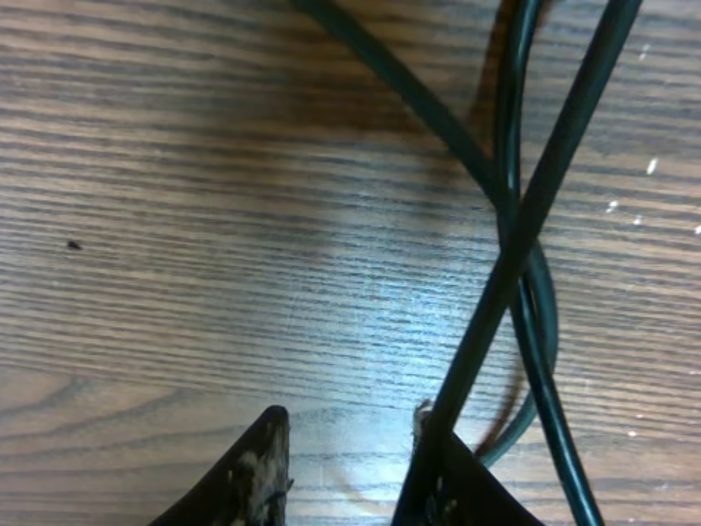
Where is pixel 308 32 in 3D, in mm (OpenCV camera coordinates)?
(-8, -44, 91)

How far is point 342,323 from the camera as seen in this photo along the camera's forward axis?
0.12 metres

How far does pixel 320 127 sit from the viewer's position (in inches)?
3.93

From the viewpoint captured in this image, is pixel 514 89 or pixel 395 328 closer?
pixel 514 89

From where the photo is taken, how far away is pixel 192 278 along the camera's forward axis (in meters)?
0.12

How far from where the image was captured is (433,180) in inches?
4.05

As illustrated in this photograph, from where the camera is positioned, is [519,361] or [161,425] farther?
[161,425]

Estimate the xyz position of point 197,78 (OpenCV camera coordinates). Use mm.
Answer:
(-31, -38, 97)

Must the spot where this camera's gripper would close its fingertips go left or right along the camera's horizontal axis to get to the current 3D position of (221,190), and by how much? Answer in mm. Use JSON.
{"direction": "left", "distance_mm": 30}

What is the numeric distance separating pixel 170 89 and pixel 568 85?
0.08m

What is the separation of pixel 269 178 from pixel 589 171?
69 millimetres

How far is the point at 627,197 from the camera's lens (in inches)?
3.94

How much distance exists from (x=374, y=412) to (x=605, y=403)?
0.210ft

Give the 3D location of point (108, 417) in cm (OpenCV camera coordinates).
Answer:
(-7.8, 5.0, 15.2)

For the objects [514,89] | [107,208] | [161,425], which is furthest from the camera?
[161,425]

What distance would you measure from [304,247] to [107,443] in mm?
106

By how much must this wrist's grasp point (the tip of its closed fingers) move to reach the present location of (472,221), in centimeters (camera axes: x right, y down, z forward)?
(2.7, -4.3, 1.1)

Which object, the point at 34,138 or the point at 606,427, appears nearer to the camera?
the point at 34,138

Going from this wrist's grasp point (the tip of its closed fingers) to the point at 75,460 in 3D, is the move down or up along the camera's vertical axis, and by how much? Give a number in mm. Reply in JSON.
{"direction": "down", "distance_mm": 36}

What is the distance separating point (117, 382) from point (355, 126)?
107 mm

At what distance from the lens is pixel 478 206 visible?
0.10 metres

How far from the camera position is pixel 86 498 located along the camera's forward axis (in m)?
0.18

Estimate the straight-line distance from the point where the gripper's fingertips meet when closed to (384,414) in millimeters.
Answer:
46

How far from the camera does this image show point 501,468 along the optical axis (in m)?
0.15

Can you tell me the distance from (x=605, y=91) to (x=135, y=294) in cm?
12.0

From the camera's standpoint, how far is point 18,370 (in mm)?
146

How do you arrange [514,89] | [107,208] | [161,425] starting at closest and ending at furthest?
[514,89], [107,208], [161,425]
